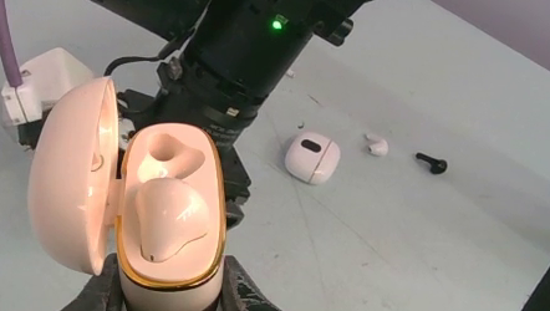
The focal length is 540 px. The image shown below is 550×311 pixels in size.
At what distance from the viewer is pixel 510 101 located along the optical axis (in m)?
0.685

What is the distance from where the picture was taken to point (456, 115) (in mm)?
634

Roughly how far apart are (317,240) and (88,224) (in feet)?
1.227

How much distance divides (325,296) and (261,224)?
78 millimetres

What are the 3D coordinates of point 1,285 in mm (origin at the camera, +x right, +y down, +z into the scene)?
(-193, 91, 347)

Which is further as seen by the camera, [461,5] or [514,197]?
[461,5]

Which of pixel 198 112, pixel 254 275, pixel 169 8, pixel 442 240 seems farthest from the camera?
pixel 442 240

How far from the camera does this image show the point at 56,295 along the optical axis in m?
0.355

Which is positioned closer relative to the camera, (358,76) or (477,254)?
(477,254)

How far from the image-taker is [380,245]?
0.475 m

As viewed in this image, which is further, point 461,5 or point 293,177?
point 461,5

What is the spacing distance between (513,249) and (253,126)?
262 millimetres

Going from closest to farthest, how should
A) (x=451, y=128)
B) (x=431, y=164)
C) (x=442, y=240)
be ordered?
(x=442, y=240)
(x=431, y=164)
(x=451, y=128)

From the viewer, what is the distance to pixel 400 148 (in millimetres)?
570

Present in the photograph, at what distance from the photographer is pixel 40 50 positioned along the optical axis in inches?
20.49

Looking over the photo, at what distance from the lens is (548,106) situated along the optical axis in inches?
27.48

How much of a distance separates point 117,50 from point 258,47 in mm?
314

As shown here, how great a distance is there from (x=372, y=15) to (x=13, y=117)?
0.563 metres

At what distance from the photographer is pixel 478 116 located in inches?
25.43

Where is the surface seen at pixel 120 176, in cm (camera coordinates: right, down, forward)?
(-3.5, 0.5, 11.8)

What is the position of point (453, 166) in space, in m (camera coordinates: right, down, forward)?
(0.176, 0.012, 0.575)

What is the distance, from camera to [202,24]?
0.957ft

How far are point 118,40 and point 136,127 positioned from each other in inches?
11.08
